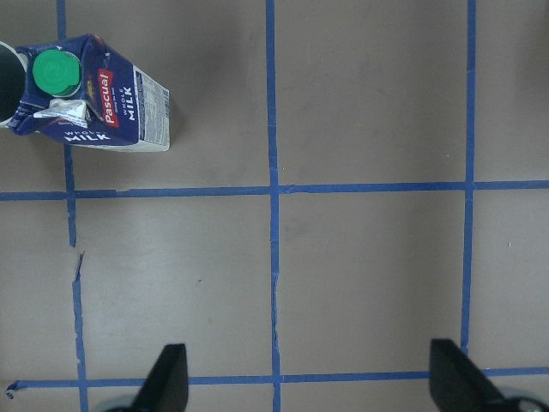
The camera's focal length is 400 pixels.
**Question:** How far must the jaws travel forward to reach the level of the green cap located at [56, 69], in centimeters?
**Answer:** 13.2 cm

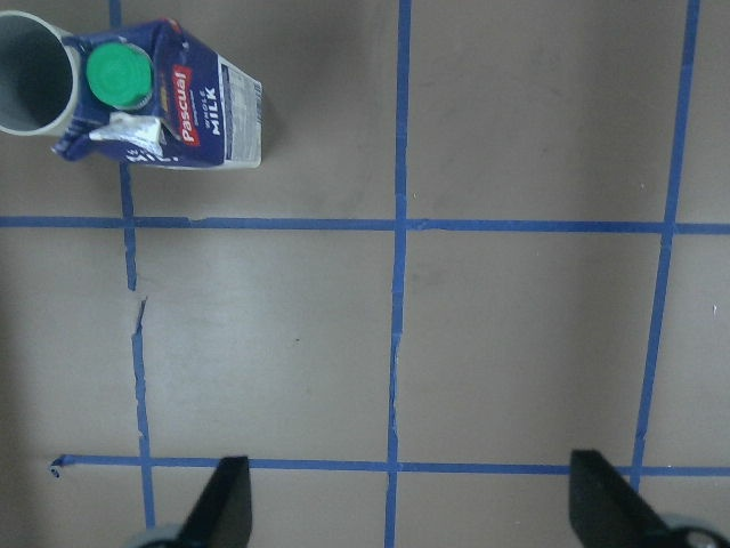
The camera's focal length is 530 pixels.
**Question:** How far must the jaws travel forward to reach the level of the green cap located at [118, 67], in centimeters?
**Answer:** 12.0 cm

